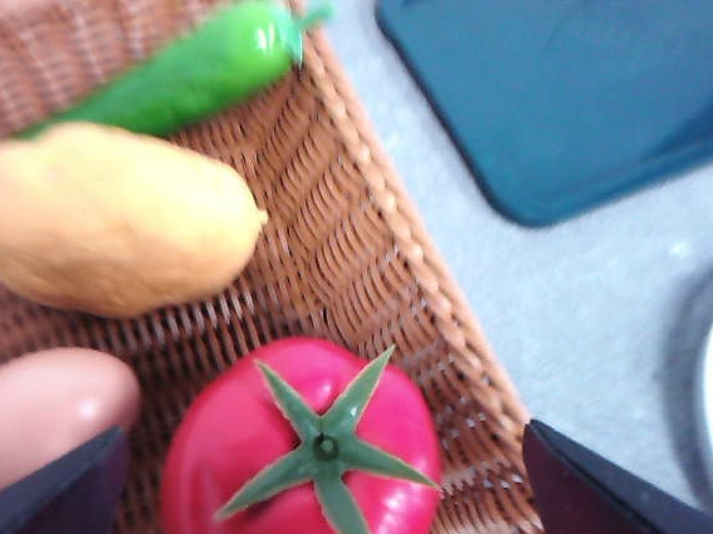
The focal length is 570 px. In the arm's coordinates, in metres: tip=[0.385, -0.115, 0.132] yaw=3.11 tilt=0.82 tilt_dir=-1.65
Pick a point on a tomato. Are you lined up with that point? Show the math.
Tomato: pixel (299, 471)
Going straight down, the gripper lands at: (326, 463)
Error right in the picture: about -0.006 m
Error up in the picture: about -0.002 m
Picture right, in the arm's axes = (cos(yaw), sin(yaw)) = (cos(3.11), sin(3.11)) = (-1.000, 0.032)
Picture up, in the arm's axes = (-sin(yaw), cos(yaw)) = (-0.032, -1.000)
Move = error right * picture right + error up * picture up = -0.006 * (-1.000, 0.032) + (-0.002) * (-0.032, -1.000) = (0.006, 0.002) m
Target = tip + move = (0.385, -0.115) + (0.006, 0.002) = (0.391, -0.113) m
Length of the move = sqrt(0.006^2 + 0.002^2) = 0.006 m
Lined up (within 0.02 m)? 0.006 < 0.02, so yes
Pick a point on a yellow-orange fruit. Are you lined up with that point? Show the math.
Yellow-orange fruit: pixel (111, 217)
Going straight down, the gripper lands at: (326, 463)
Error right in the picture: about -0.067 m
Error up in the picture: about 0.078 m
Picture right, in the arm's axes = (cos(yaw), sin(yaw)) = (cos(3.11), sin(3.11)) = (-1.000, 0.032)
Picture up, in the arm's axes = (-sin(yaw), cos(yaw)) = (-0.032, -1.000)
Move = error right * picture right + error up * picture up = -0.067 * (-1.000, 0.032) + 0.078 * (-0.032, -1.000) = (0.065, -0.080) m
Target = tip + move = (0.385, -0.115) + (0.065, -0.080) = (0.450, -0.195) m
Length of the move = sqrt(0.065^2 + (-0.080)^2) = 0.103 m
Lined up (within 0.02 m)? 0.103 >= 0.02, so no
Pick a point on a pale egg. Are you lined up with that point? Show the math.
Pale egg: pixel (33, 416)
Going straight down, the gripper lands at: (326, 463)
Error right in the picture: about -0.089 m
Error up in the picture: about 0.019 m
Picture right, in the arm's axes = (cos(yaw), sin(yaw)) = (cos(3.11), sin(3.11)) = (-1.000, 0.032)
Picture up, in the arm's axes = (-sin(yaw), cos(yaw)) = (-0.032, -1.000)
Move = error right * picture right + error up * picture up = -0.089 * (-1.000, 0.032) + 0.019 * (-0.032, -1.000) = (0.088, -0.022) m
Target = tip + move = (0.385, -0.115) + (0.088, -0.022) = (0.473, -0.137) m
Length of the move = sqrt(0.088^2 + (-0.022)^2) = 0.091 m
Lined up (within 0.02 m)? 0.091 >= 0.02, so no
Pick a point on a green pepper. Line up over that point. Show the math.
Green pepper: pixel (186, 78)
Going straight down, the gripper lands at: (326, 463)
Error right in the picture: about -0.053 m
Error up in the picture: about 0.148 m
Picture right, in the arm's axes = (cos(yaw), sin(yaw)) = (cos(3.11), sin(3.11)) = (-1.000, 0.032)
Picture up, in the arm's axes = (-sin(yaw), cos(yaw)) = (-0.032, -1.000)
Move = error right * picture right + error up * picture up = -0.053 * (-1.000, 0.032) + 0.148 * (-0.032, -1.000) = (0.048, -0.150) m
Target = tip + move = (0.385, -0.115) + (0.048, -0.150) = (0.433, -0.265) m
Length of the move = sqrt(0.048^2 + (-0.150)^2) = 0.157 m
Lined up before the move (within 0.02 m)? 0.157 >= 0.02, so no
